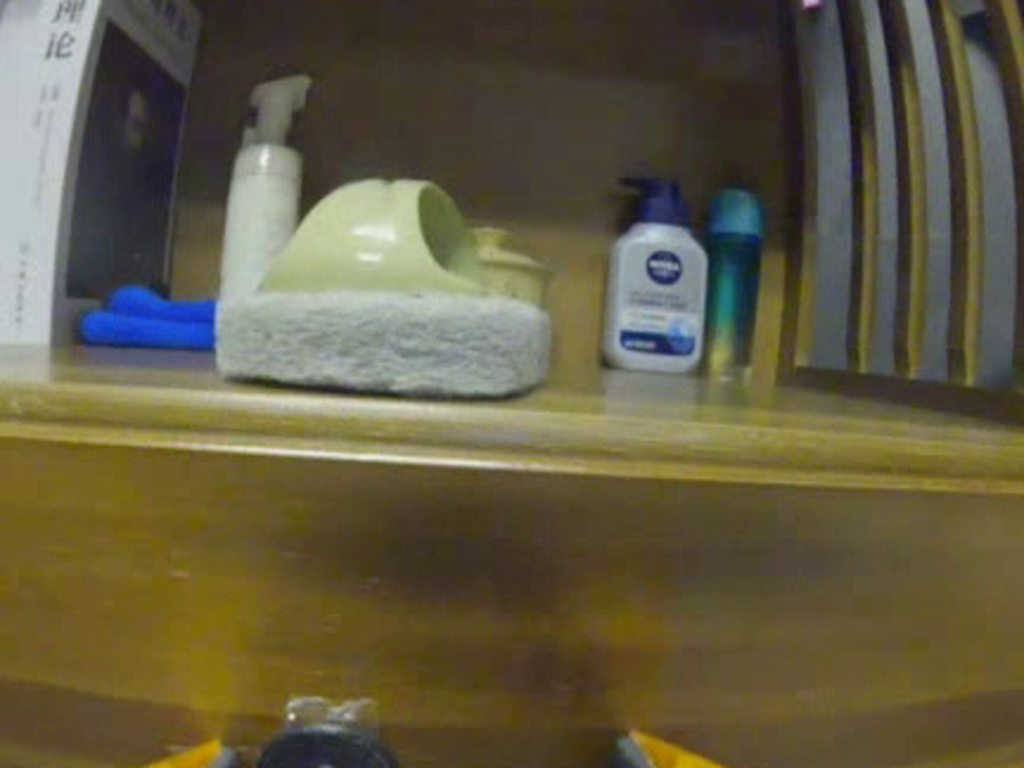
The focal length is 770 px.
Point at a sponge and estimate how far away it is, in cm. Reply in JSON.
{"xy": [337, 340], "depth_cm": 15.3}
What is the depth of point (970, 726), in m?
0.15
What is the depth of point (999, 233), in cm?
27.1
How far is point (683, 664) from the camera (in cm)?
14.2
